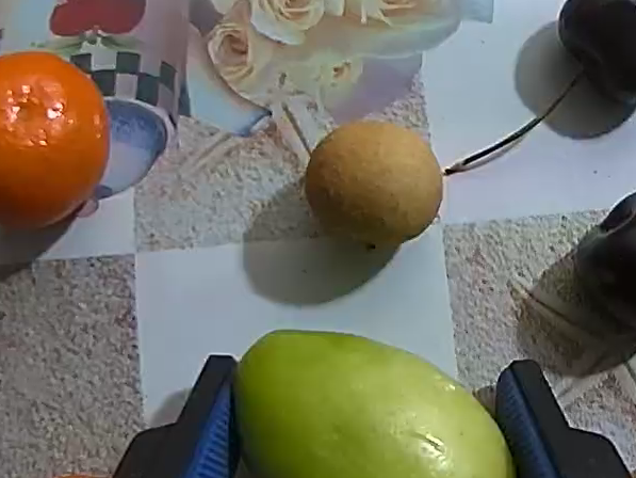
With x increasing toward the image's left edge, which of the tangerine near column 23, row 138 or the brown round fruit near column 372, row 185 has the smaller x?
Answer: the brown round fruit
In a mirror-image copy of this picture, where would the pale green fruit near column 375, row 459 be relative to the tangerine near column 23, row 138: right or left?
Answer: left
